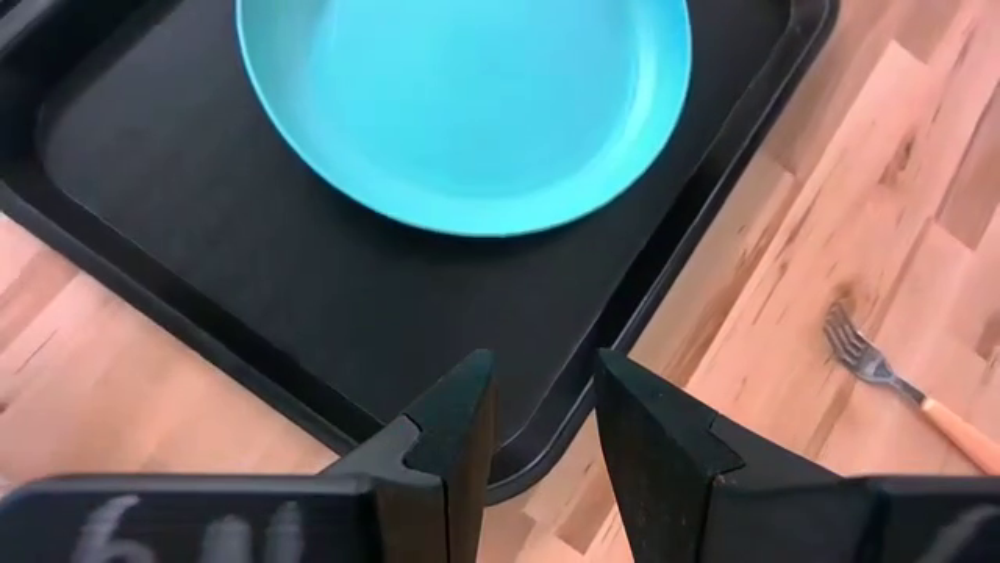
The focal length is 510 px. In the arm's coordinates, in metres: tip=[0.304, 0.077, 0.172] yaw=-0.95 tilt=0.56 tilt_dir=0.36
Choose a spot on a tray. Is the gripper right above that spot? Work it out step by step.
Tray: pixel (332, 302)
Going straight down, the gripper lands at: (472, 379)
Error right in the image ≈ -0.079 m
Error up in the image ≈ 0.041 m
Image right, in the arm's axes = (cos(yaw), sin(yaw)) = (cos(-0.95), sin(-0.95)) = (0.582, -0.813)
Image up, in the arm's axes = (-sin(yaw), cos(yaw)) = (0.813, 0.582)
Move = error right × image right + error up × image up = -0.079 × (0.582, -0.813) + 0.041 × (0.813, 0.582) = (-0.013, 0.088) m
New position = tip + move = (0.304, 0.077) + (-0.013, 0.088) = (0.291, 0.165) m
Distance to move = √((-0.013)² + 0.088²) = 0.089 m
Lined up (within 0.02 m)? 0.089 ≥ 0.02, so no
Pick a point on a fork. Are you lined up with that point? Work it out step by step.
Fork: pixel (860, 357)
Going straight down, the gripper lands at: (472, 379)
Error right in the image ≈ 0.257 m
Error up in the image ≈ 0.012 m
Image right, in the arm's axes = (cos(yaw), sin(yaw)) = (cos(-0.95), sin(-0.95)) = (0.582, -0.813)
Image up, in the arm's axes = (-sin(yaw), cos(yaw)) = (0.813, 0.582)
Move = error right × image right + error up × image up = 0.257 × (0.582, -0.813) + 0.012 × (0.813, 0.582) = (0.159, -0.202) m
New position = tip + move = (0.304, 0.077) + (0.159, -0.202) = (0.463, -0.125) m
Distance to move = √(0.159² + (-0.202)²) = 0.257 m
Lined up (within 0.02 m)? 0.257 ≥ 0.02, so no
